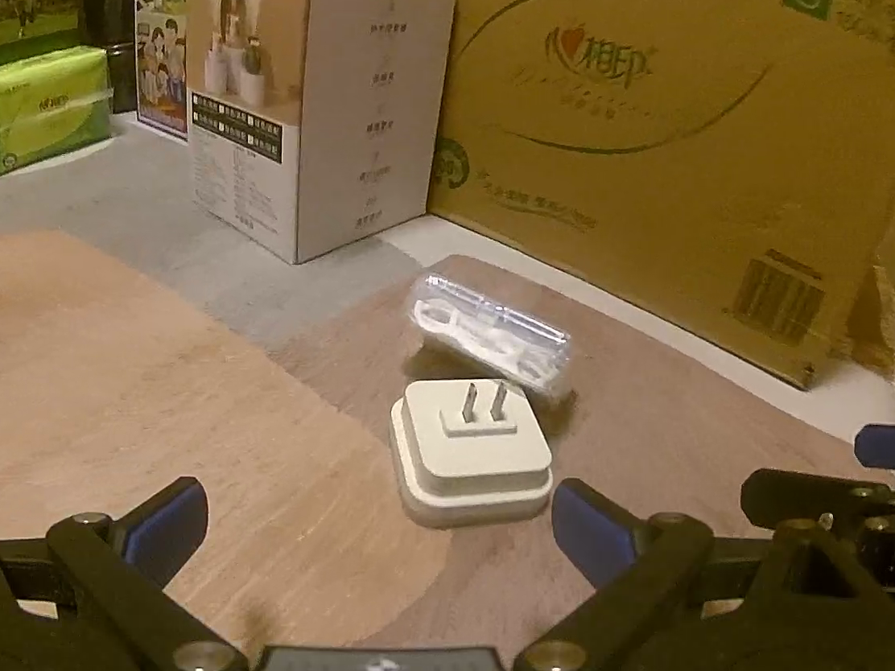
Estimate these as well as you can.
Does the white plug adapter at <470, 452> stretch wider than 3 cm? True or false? True.
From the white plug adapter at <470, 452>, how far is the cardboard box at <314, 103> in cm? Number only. 21.4
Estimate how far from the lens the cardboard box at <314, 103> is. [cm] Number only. 32.3
